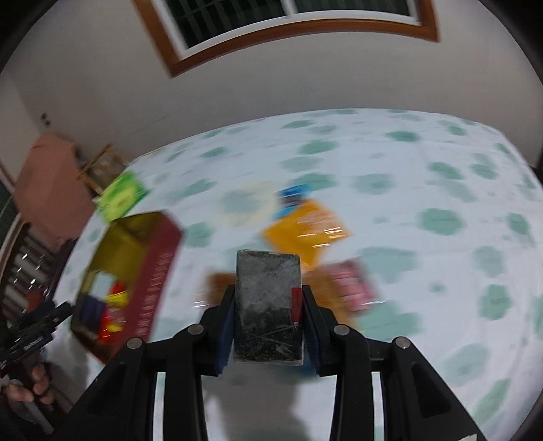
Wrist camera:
Operator: The spot at [385, 124] — depth?
[A] 218mm
[B] 347mm
Robot: B
Operator: So how far is the spot at [208, 231] from the spot at [414, 203]?
[A] 292mm
[B] 62mm
[C] 104mm
[D] 174mm
Robot: A
Operator: If you stretched a string from the spot at [163, 276] straight to the spot at [269, 110], how long would it be?
[A] 750mm
[B] 1641mm
[C] 507mm
[D] 1109mm
Robot: D
